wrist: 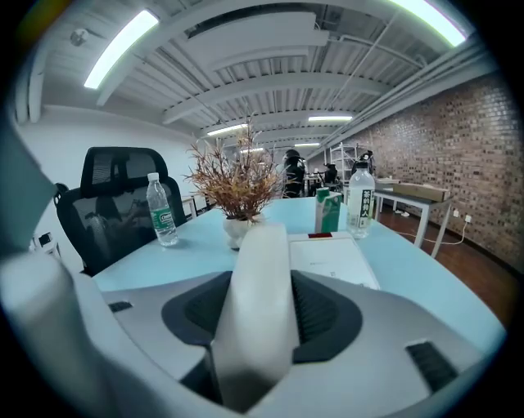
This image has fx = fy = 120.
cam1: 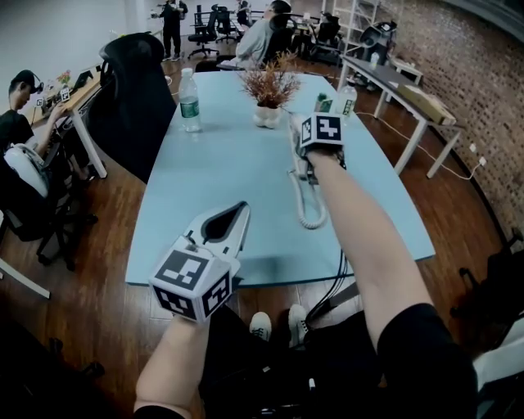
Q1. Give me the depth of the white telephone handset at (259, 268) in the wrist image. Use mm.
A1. Looks like 109 mm.

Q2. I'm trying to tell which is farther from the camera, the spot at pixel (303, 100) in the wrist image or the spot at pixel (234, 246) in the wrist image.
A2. That would be the spot at pixel (303, 100) in the wrist image.

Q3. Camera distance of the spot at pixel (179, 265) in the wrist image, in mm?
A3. It's about 246 mm away.

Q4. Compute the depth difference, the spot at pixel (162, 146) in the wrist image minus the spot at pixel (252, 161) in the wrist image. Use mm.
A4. Approximately 2090 mm.

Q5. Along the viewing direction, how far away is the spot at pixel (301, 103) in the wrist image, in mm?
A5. About 2642 mm from the camera.

